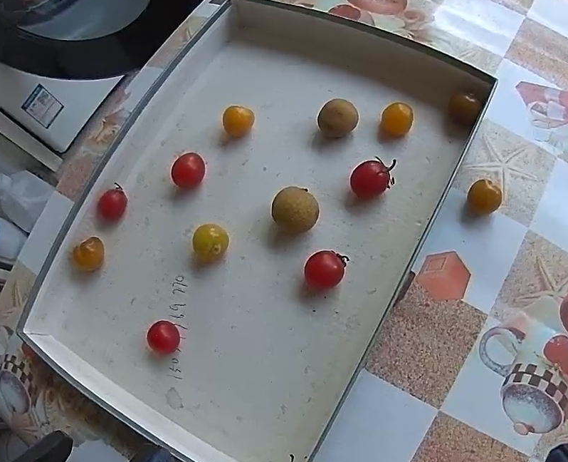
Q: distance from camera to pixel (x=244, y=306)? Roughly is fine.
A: I'd say 26 centimeters.
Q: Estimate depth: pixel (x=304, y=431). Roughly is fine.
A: Estimated at 23 centimeters.
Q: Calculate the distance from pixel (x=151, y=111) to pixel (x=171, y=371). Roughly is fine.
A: approx 18 centimeters
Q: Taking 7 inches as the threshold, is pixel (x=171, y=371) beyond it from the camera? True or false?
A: True
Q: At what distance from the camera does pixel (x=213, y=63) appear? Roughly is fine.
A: Its depth is about 33 centimeters.
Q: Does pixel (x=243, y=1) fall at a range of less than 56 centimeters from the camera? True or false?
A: True
